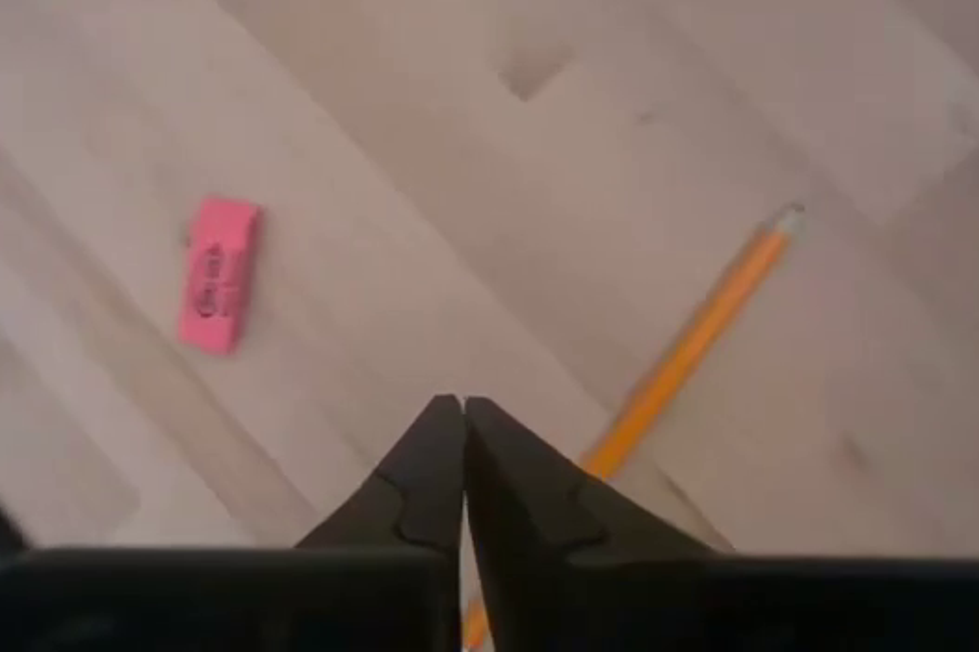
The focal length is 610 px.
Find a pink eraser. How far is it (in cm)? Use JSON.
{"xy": [216, 277], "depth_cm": 20.1}
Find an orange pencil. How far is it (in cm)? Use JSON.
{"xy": [736, 286], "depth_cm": 18.0}
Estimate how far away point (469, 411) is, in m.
0.094
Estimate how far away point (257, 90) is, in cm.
20.0
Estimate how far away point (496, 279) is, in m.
0.191
